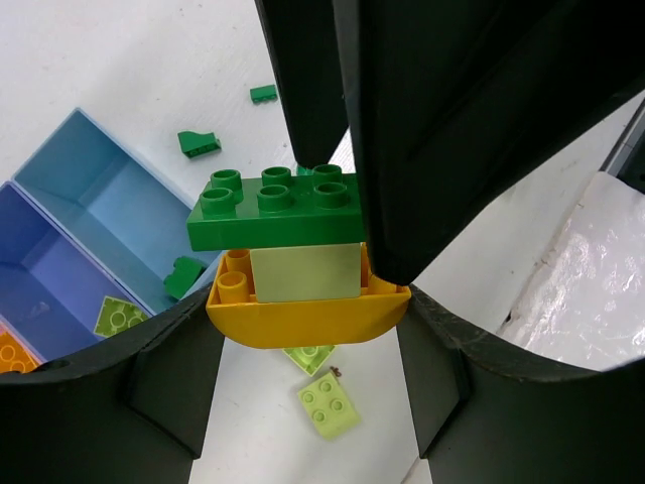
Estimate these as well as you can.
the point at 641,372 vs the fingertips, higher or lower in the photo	lower
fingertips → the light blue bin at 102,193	29.4 centimeters
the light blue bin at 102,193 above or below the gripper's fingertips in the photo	above
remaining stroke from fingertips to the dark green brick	9.6 centimeters
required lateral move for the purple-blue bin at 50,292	left
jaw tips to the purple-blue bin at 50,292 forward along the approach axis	10.6 centimeters
